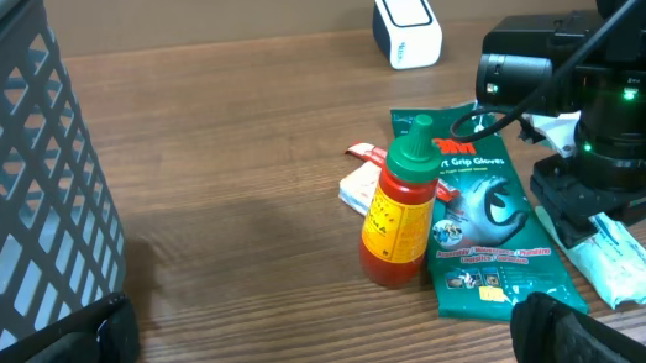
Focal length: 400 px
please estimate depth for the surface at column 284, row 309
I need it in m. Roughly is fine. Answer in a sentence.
Along the camera's viewing axis, the surface at column 284, row 309 is 0.37 metres out.
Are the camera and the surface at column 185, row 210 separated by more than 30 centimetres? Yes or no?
Yes
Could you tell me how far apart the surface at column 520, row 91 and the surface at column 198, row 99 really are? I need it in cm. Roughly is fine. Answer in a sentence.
The 3D distance between the surface at column 520, row 91 and the surface at column 198, row 99 comes to 45 centimetres.
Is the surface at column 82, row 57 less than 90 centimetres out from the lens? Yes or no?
Yes
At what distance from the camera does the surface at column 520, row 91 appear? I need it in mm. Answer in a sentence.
The camera sees the surface at column 520, row 91 at a depth of 289 millimetres.
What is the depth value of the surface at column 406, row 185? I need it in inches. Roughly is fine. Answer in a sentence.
The camera sees the surface at column 406, row 185 at a depth of 12 inches.
